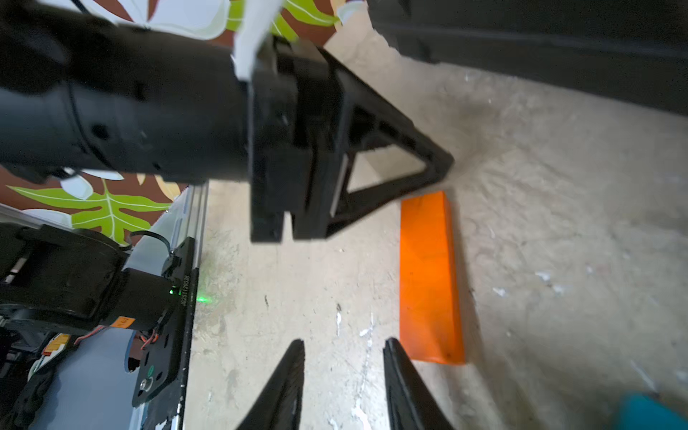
[request] Give the lateral move that would center the gripper on the orange bar at pixel x=431, y=336. Tell me briefly.
[reply] Maybe 4 centimetres to the right.
[request] Project the fingertip-to-orange bar at pixel x=431, y=336 vector onto the approach axis: how long is it? Tell me briefly.
[reply] It's 2 centimetres.
